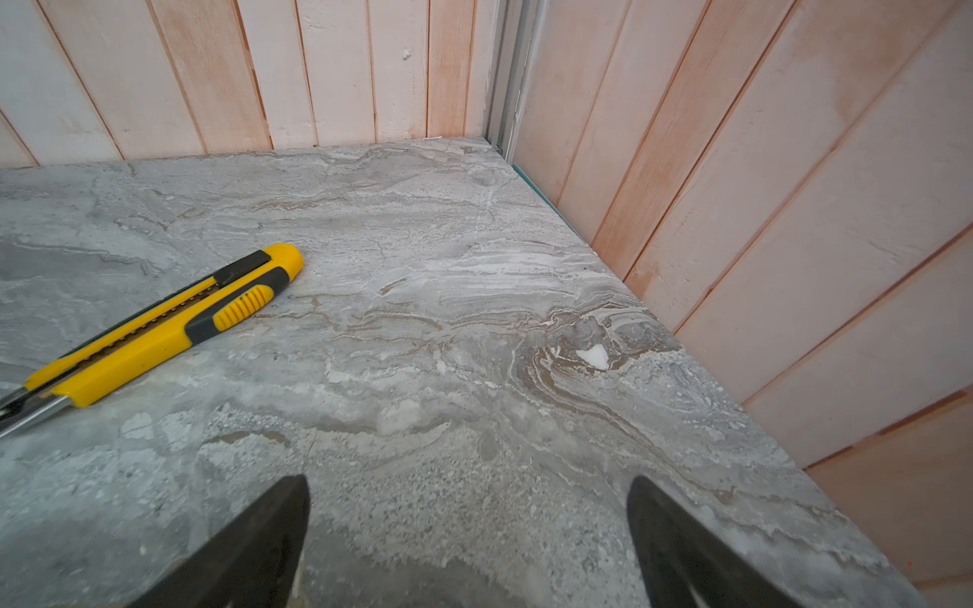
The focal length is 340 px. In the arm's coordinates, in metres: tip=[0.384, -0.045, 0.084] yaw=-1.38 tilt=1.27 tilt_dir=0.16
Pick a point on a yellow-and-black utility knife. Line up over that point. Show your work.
Yellow-and-black utility knife: at (158, 327)
Spot straight below the gripper: (453, 560)
Gap right in the image: about -0.163 m
Gap up in the image: about 0.089 m
Image right, in the arm's axes = (cos(yaw), sin(yaw)) = (cos(-1.38), sin(-1.38)) = (0.190, -0.982)
Image up, in the arm's axes = (-sin(yaw), cos(yaw)) = (0.982, 0.190)
Move = gap right * image right + gap up * image up = -0.163 * (0.190, -0.982) + 0.089 * (0.982, 0.190) = (0.056, 0.177) m
New position = tip + move = (0.384, -0.045) + (0.056, 0.177) = (0.440, 0.132) m
Length of the move = sqrt(0.056^2 + 0.177^2) = 0.186 m
Lined up already (within 0.02 m)? 0.186 >= 0.02, so no
